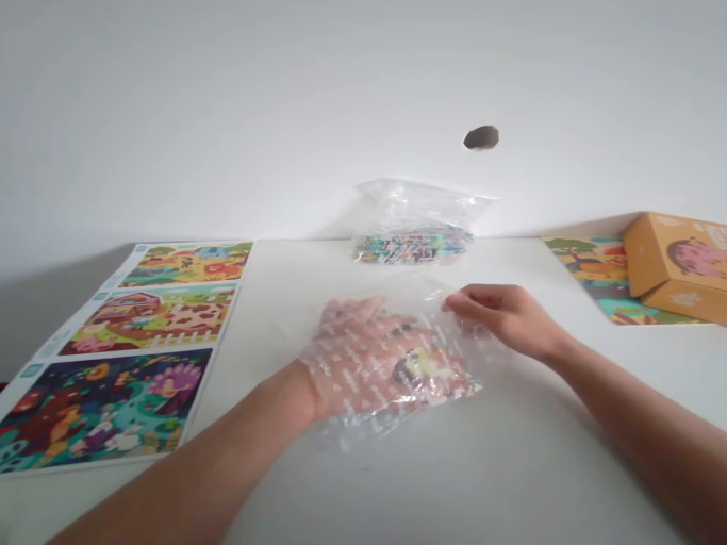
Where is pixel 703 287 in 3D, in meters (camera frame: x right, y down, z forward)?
(0.375, 0.023, 0.340)

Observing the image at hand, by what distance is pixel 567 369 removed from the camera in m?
0.27

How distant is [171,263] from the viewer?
1.650ft

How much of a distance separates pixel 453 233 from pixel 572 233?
0.717 feet

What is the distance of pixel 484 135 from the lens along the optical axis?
0.39 metres

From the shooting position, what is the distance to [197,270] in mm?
486

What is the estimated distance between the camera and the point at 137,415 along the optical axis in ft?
1.06

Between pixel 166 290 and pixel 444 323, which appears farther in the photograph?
pixel 166 290

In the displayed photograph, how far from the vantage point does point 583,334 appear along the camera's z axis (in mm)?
370

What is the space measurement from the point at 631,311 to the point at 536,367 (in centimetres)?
18.6

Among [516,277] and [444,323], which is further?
[516,277]

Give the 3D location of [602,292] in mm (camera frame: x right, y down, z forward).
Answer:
(313, 34, 417)

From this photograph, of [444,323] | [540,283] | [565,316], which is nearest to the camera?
[444,323]

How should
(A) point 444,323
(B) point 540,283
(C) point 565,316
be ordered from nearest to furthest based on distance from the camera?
1. (A) point 444,323
2. (C) point 565,316
3. (B) point 540,283

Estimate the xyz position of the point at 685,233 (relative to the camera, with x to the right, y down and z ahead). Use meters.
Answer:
(0.449, -0.071, 0.421)

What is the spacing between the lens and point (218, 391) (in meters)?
0.34

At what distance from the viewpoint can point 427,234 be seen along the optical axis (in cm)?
49.2

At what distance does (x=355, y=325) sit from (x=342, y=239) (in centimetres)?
26.8

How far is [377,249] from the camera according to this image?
0.48 m

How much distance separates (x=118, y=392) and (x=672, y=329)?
1.913 ft

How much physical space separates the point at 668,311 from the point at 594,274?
3.87 inches

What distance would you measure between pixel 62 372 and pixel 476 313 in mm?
404
